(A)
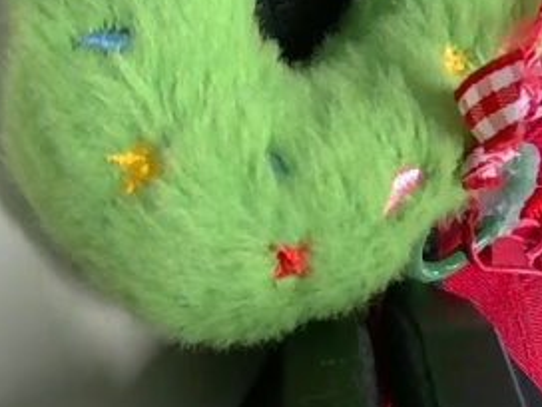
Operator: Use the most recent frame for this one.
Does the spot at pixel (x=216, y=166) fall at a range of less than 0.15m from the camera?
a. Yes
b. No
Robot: a
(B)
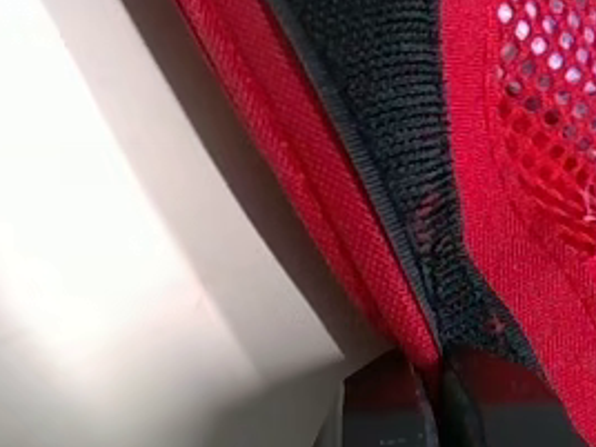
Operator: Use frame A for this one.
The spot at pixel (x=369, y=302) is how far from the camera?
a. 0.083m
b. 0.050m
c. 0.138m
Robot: a
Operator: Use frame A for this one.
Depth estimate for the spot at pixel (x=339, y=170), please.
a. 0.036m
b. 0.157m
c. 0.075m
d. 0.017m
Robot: c
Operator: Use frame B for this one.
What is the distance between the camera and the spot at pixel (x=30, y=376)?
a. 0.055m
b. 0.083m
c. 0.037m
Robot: b
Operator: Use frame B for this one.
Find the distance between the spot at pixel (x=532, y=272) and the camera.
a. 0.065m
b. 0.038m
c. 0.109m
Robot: c
